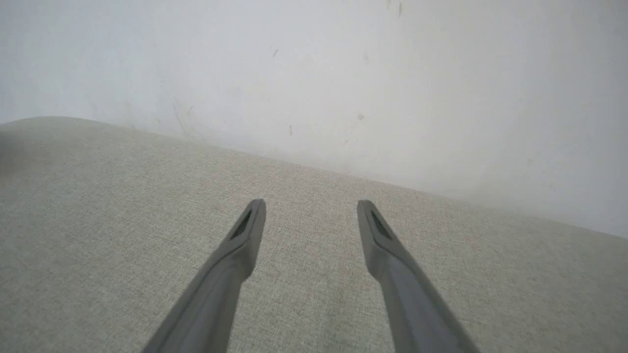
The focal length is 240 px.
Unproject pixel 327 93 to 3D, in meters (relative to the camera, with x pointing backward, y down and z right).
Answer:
(-0.390, -0.132, 0.026)

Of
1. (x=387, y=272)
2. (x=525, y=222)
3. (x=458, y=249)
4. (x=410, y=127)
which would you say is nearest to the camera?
(x=387, y=272)

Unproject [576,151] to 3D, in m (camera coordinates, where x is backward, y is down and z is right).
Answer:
(-0.317, -0.034, 0.368)

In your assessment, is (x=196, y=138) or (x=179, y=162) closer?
(x=179, y=162)

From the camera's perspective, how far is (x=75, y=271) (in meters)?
0.157

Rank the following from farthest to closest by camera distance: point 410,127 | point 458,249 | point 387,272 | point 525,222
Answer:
point 410,127 → point 525,222 → point 458,249 → point 387,272

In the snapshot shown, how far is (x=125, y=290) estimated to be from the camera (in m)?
0.150

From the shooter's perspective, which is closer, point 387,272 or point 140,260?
point 387,272

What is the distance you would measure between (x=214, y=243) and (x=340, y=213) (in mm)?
117

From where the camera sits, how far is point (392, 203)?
0.265 metres

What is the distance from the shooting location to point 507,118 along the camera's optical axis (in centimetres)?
32.6

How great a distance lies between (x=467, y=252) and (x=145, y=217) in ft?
0.921

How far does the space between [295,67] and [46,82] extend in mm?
713

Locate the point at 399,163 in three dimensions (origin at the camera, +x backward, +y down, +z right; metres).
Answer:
(-0.412, -0.021, 0.149)

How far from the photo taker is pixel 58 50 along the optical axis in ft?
1.747

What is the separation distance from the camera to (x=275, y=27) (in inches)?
14.23

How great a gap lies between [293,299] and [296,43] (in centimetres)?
34.9

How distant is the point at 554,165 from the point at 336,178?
0.321 metres

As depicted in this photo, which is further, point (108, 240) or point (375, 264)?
point (108, 240)

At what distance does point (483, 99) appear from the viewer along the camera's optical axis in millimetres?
324

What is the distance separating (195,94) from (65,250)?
37.5 cm

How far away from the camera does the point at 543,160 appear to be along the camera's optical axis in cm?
33.8

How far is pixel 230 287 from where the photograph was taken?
7.1 centimetres
